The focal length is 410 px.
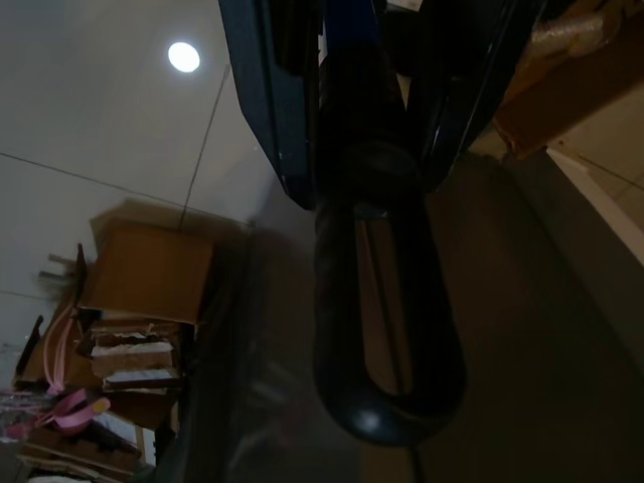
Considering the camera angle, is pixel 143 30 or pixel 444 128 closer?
pixel 444 128

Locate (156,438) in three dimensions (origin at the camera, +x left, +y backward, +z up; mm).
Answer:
(367, -900, -446)

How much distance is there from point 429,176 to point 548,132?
35.40 inches

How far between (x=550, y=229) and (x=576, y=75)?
0.34m

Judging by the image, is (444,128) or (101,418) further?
(101,418)

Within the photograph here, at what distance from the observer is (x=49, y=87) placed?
845mm

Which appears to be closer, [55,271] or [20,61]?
[20,61]

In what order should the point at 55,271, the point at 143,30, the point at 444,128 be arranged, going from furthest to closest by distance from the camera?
the point at 55,271 > the point at 143,30 > the point at 444,128

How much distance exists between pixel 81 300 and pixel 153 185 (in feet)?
1.02

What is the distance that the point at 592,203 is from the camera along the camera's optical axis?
783 mm

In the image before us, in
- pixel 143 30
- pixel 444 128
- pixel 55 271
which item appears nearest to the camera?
pixel 444 128

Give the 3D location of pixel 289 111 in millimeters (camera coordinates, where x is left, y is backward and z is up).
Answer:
(6, -68, 21)

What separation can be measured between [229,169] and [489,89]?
0.98 metres

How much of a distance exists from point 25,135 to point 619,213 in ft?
4.13

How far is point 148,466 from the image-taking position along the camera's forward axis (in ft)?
3.07

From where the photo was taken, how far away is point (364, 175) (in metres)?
0.08

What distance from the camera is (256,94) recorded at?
0.07m

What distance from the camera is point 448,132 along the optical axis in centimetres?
7.8

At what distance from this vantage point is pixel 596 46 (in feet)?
2.81

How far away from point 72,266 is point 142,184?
0.36 metres

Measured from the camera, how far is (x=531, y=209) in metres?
0.87

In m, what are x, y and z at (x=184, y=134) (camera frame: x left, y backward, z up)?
(0.313, -0.925, 0.233)

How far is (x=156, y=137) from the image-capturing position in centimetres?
92.1
